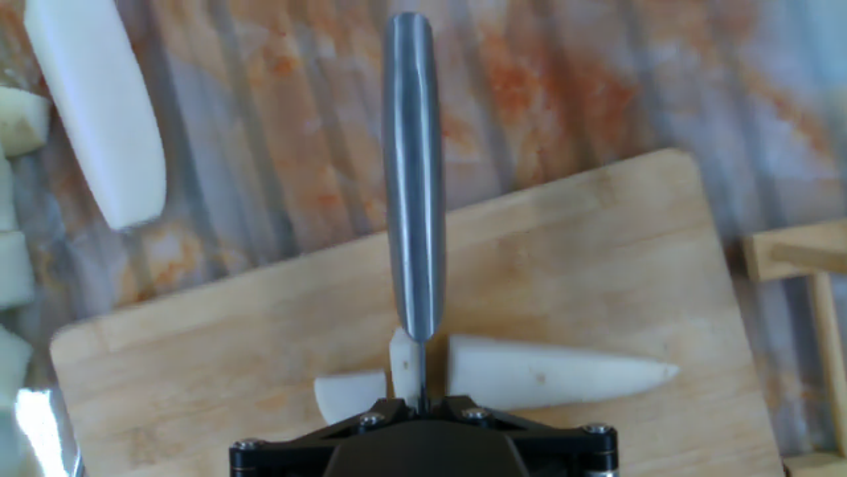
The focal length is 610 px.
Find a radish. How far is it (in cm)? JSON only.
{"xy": [516, 375], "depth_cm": 27.3}
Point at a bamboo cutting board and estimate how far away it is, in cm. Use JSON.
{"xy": [586, 266], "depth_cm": 29.0}
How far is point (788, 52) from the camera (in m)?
0.301
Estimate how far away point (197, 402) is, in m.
0.310
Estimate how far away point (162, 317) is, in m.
0.313
